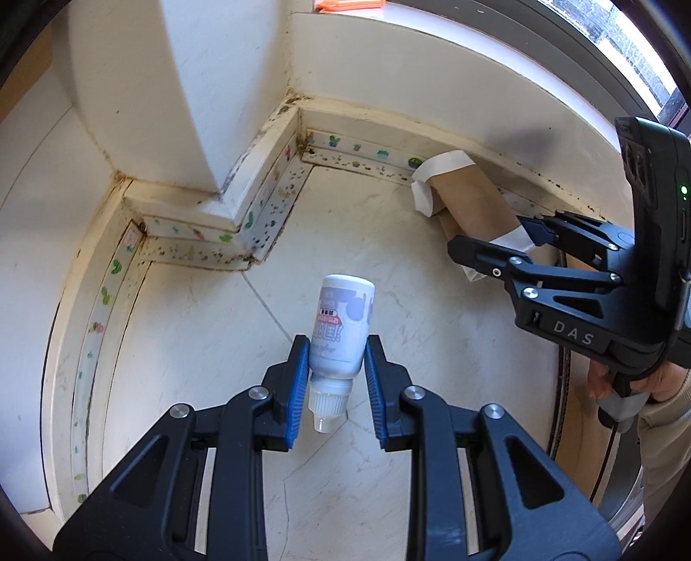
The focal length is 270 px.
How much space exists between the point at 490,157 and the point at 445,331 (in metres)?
0.147

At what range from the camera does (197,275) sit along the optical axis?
161 mm

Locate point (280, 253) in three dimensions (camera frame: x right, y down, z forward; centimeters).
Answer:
(-4.0, -1.2, 17.1)

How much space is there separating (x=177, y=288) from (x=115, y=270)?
6.1 cm

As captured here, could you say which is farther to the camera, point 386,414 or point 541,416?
point 541,416

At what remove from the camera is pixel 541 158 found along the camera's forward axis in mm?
176

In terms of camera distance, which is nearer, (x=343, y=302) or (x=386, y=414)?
(x=386, y=414)

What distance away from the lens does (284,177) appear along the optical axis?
19.5 centimetres

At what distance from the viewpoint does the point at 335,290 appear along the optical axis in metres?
0.109

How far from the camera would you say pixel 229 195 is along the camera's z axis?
145 mm

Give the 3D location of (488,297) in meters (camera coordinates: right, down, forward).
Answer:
(0.110, 0.019, 0.176)

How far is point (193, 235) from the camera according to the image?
0.165m

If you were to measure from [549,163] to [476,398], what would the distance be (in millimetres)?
214

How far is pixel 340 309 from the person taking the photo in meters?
0.107

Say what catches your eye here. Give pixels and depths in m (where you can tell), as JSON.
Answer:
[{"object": "cup", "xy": [470, 203]}, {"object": "small white plastic bottle", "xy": [343, 328], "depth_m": 0.105}, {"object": "wall column", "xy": [190, 108]}]

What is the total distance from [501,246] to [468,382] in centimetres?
9.0

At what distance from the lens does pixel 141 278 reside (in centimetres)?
15.5

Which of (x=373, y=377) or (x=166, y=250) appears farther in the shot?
(x=166, y=250)
